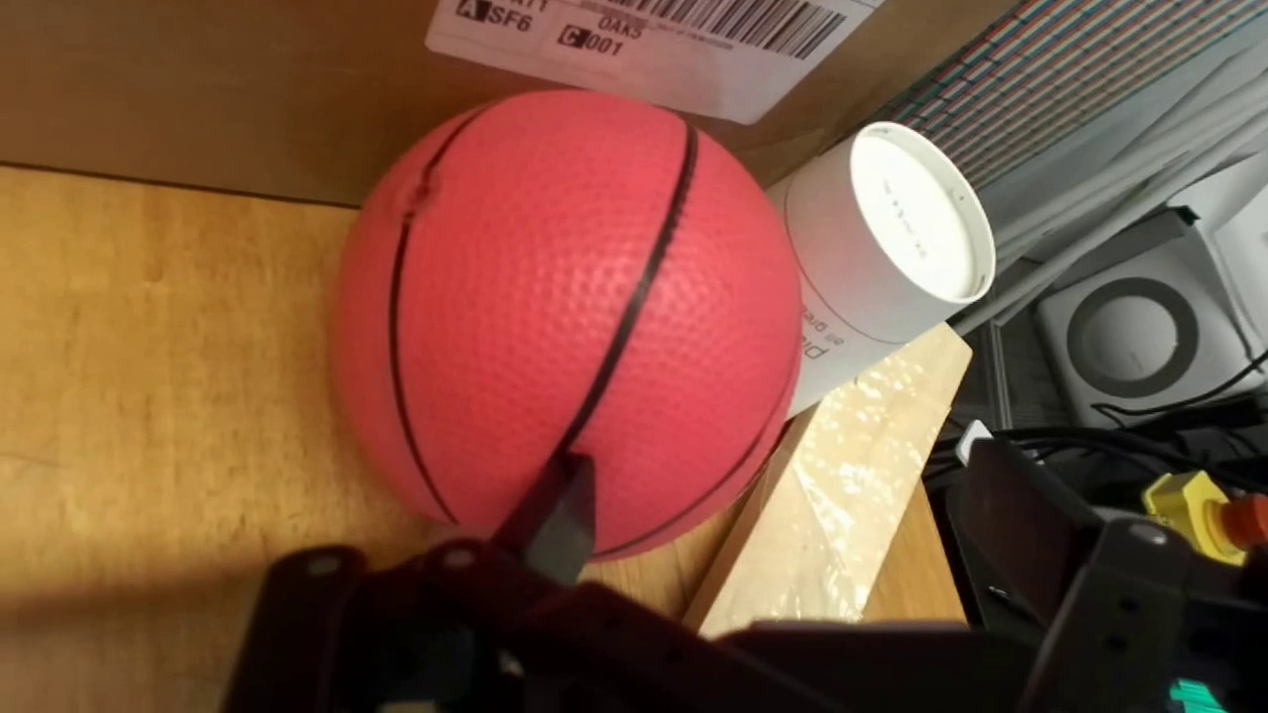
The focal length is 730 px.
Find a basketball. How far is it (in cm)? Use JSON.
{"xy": [574, 298], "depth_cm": 14.0}
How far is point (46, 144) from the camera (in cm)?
19.0
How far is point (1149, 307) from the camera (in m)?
2.073
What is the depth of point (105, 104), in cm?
18.1
